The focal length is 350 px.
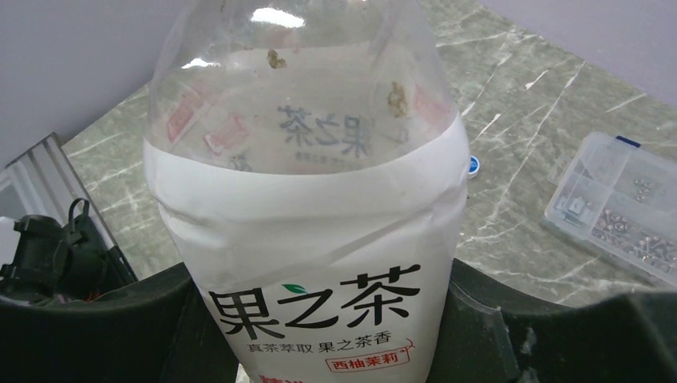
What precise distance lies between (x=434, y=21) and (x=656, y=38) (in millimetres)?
307

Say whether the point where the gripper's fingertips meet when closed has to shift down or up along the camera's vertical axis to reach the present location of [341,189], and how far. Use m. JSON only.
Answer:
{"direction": "up", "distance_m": 0.019}

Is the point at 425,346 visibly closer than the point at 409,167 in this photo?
No

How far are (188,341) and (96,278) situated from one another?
1.667 feet

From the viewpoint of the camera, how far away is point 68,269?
1.408ft

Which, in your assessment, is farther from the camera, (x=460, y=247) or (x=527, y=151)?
(x=527, y=151)

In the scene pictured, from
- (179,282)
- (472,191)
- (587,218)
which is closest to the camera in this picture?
(179,282)

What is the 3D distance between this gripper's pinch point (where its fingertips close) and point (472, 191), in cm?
36.7

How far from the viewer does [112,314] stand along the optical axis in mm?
55

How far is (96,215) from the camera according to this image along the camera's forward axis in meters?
0.537

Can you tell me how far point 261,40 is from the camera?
0.068 metres

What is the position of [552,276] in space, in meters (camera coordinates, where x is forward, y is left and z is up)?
(0.413, -0.250, -0.104)

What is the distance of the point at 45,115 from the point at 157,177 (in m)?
0.723

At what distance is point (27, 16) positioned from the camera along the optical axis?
0.492 m

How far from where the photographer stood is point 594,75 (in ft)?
1.679

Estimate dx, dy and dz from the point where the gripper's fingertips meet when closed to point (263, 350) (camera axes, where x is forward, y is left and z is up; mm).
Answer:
(-66, 14, -20)

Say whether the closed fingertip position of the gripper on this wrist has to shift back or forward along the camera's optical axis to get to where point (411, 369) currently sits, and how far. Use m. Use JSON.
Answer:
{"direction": "back", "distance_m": 0.057}

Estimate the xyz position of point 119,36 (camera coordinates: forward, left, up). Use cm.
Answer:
(58.3, 38.3, 26.1)

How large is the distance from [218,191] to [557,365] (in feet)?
0.196

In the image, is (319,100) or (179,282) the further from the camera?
(179,282)

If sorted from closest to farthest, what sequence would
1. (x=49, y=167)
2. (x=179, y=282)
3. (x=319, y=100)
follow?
(x=319, y=100) < (x=179, y=282) < (x=49, y=167)

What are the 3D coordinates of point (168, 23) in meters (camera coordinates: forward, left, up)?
(0.622, 0.320, 0.302)

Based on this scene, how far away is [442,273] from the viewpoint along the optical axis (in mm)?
79

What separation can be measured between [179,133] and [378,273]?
48mm

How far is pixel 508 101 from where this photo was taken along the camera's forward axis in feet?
1.691

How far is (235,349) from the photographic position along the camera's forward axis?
91 millimetres

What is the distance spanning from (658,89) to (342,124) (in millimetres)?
613
